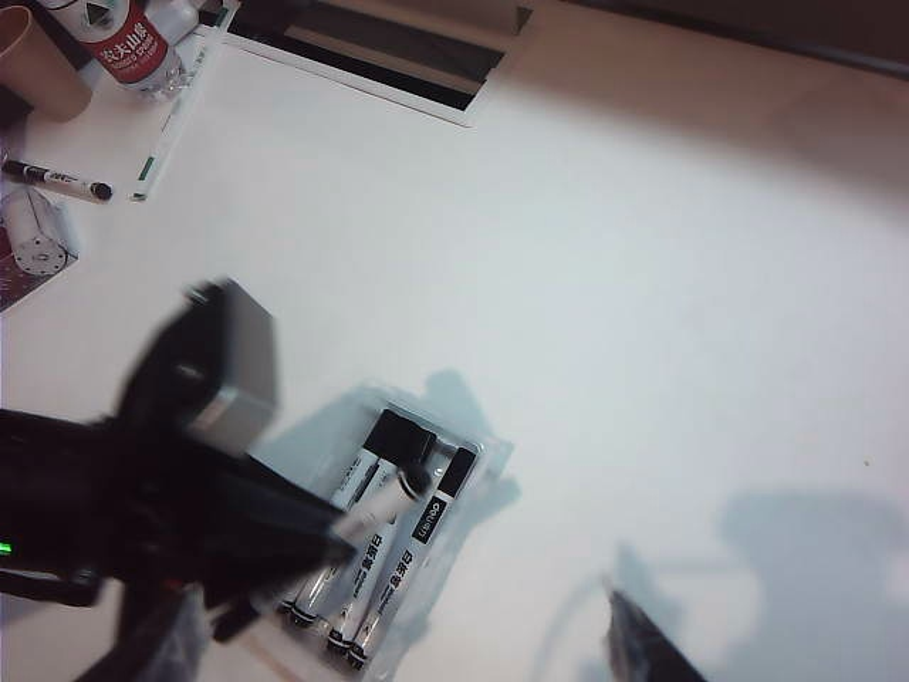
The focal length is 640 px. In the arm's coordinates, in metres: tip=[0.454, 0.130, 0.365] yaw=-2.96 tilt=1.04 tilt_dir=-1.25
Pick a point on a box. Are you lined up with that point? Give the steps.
Box: pixel (483, 476)
Going straight down, the gripper lands at: (575, 654)
Error right in the picture ≈ -0.053 m
Error up in the picture ≈ 0.104 m
Picture right, in the arm's axes = (cos(yaw), sin(yaw)) = (cos(-2.96), sin(-2.96)) = (-0.984, -0.181)
Picture up, in the arm's axes = (-sin(yaw), cos(yaw)) = (0.181, -0.984)
Move = error right × picture right + error up × picture up = -0.053 × (-0.984, -0.181) + 0.104 × (0.181, -0.984) = (0.071, -0.093) m
New position = tip + move = (0.454, 0.130) + (0.071, -0.093) = (0.525, 0.037) m
Length of the move = √(0.071² + (-0.093)²) = 0.117 m
Lined up (within 0.02 m)? 0.117 ≥ 0.02, so no
